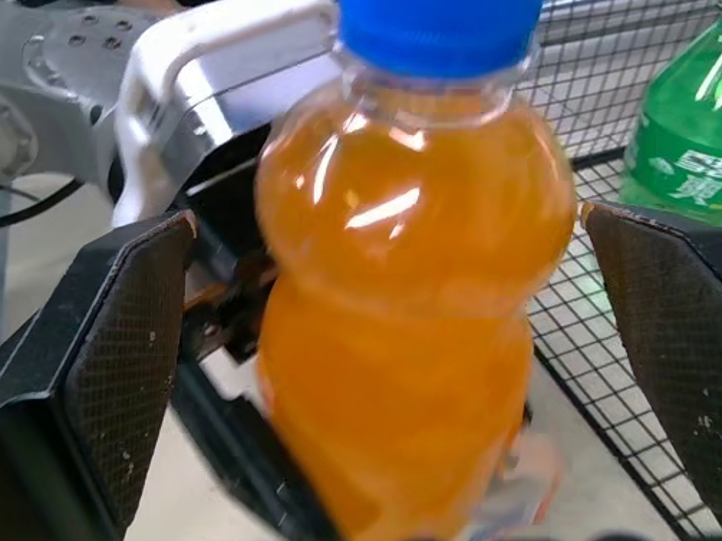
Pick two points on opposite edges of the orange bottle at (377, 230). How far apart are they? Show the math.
Physical size ≈ 5.1 cm
Opposite edges: (265, 232), (570, 229)
Size in pixels = sqrt((570 - 265)^2 + (232 - 229)^2) = 305 px
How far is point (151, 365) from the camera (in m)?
0.079
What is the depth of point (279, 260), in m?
0.102
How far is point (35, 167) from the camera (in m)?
0.209
